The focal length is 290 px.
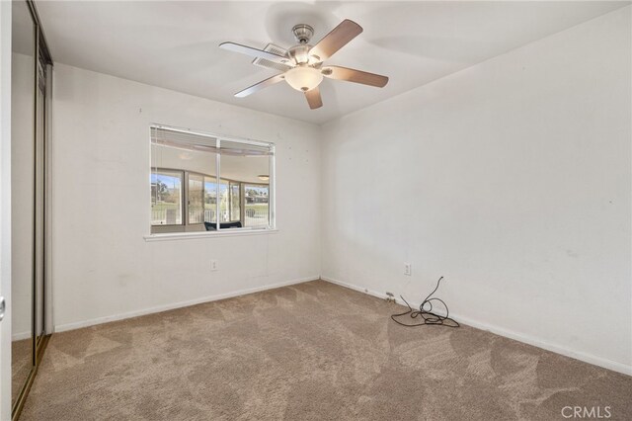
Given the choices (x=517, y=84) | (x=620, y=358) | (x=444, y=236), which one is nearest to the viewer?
(x=620, y=358)

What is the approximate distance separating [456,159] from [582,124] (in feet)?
3.12

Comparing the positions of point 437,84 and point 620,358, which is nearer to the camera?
point 620,358

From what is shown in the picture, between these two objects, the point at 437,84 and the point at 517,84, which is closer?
the point at 517,84

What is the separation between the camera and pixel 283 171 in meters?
4.21

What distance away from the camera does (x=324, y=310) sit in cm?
322

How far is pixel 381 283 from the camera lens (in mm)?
3674

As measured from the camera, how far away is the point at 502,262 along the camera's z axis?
2.61 m

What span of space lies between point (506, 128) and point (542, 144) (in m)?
0.32

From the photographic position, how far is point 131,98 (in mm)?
3045

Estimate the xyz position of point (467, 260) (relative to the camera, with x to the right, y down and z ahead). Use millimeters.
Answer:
(1468, 483, 2855)

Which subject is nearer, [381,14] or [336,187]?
[381,14]

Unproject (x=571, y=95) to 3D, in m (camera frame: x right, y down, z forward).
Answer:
(1.93, -0.87, 2.23)

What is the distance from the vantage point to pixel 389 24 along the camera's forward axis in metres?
2.13

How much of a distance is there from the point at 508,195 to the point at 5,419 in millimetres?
3417

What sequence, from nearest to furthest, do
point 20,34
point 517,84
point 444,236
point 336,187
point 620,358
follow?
point 20,34, point 620,358, point 517,84, point 444,236, point 336,187

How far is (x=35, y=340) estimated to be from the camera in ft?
6.91

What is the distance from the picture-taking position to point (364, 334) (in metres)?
2.64

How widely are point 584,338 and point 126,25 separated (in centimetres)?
407

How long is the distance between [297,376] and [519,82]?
291 centimetres

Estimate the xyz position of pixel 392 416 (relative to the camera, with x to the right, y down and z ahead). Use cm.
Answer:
(42, 113, 162)

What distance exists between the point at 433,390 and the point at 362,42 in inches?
99.9

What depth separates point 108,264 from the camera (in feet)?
9.58
